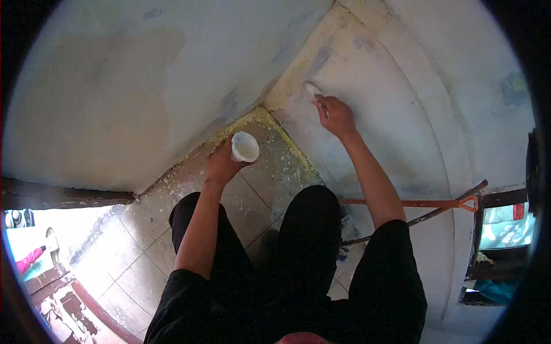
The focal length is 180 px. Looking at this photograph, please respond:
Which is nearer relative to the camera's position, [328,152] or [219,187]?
[219,187]

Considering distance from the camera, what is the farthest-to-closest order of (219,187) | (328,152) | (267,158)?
1. (267,158)
2. (328,152)
3. (219,187)

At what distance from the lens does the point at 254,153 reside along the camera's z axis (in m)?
0.506

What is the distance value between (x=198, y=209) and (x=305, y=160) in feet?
2.174

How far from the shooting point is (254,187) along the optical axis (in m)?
0.830

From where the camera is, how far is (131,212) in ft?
1.989

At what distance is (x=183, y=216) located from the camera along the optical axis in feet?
1.523

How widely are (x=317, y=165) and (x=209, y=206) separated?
627 mm

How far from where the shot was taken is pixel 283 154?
0.902 metres

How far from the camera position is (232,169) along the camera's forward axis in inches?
19.54

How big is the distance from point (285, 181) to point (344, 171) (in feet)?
0.975

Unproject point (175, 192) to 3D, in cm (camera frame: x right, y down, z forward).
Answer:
(-42.1, 8.3, 69.7)

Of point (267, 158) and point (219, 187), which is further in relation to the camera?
point (267, 158)

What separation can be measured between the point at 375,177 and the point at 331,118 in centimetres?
19.1

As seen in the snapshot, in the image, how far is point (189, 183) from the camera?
72.5 cm

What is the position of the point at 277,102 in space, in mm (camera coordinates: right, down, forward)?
(30, -331, 783)

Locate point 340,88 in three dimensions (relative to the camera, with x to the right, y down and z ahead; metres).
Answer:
(0.218, -0.265, 0.477)

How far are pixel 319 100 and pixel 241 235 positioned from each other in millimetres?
643

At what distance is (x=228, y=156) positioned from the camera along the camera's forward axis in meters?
0.490

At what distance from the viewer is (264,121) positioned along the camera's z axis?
88.8 cm

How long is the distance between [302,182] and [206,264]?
2.223 feet

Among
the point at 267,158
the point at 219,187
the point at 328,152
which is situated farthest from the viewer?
the point at 267,158
